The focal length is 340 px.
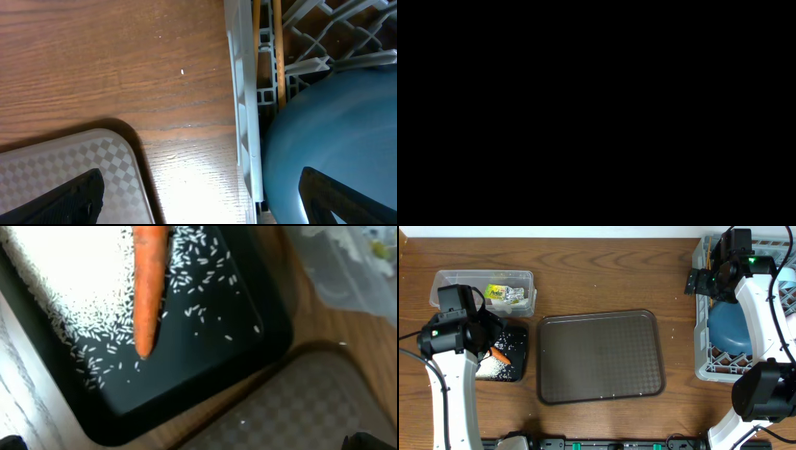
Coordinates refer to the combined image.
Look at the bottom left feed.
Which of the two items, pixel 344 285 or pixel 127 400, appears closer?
pixel 344 285

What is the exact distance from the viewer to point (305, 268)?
31.2 centimetres

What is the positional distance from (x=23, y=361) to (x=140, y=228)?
0.480 feet

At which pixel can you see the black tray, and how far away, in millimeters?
(192,385), 303 millimeters

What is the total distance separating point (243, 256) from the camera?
28.1 centimetres

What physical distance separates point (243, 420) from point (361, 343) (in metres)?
0.139

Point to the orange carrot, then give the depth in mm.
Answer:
(148,268), 263 mm

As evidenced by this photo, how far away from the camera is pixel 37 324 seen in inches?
10.39

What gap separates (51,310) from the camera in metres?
0.272

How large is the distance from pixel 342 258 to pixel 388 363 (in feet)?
0.505

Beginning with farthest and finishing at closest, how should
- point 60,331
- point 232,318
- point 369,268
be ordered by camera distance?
point 232,318, point 60,331, point 369,268

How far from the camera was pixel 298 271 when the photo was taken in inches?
12.44

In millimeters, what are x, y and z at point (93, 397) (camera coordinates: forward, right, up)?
(288, -91, -51)

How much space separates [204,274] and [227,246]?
3.2 centimetres

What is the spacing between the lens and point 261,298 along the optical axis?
29.4cm

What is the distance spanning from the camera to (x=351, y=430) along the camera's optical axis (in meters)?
0.345

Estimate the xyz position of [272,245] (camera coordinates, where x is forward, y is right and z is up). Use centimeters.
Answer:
(30.8, 6.7, 8.4)

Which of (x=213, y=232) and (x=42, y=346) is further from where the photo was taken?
(x=213, y=232)

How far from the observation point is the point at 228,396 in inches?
12.47
